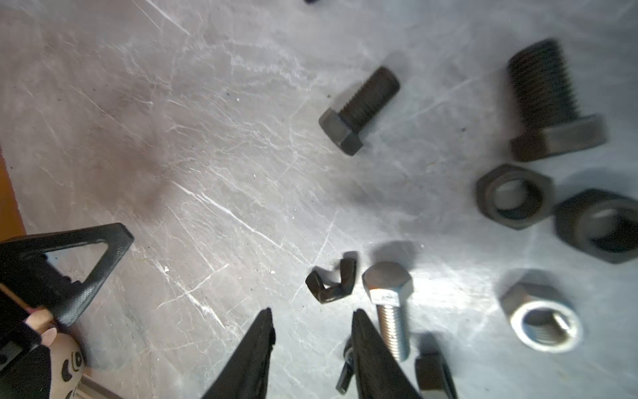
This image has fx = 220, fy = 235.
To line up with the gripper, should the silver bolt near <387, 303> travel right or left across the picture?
left

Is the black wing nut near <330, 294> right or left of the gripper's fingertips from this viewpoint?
right

